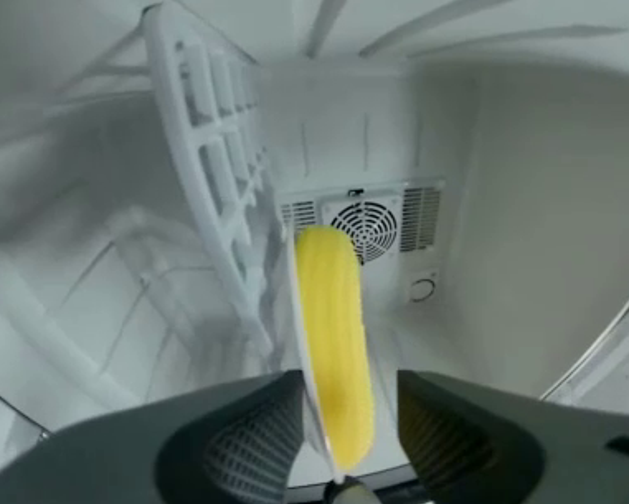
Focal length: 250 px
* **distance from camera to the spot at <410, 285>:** 341 mm.
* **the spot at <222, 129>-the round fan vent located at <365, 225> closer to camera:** The spot at <222, 129>.
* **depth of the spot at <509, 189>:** 190 mm.
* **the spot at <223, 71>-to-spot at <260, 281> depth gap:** 32 mm.
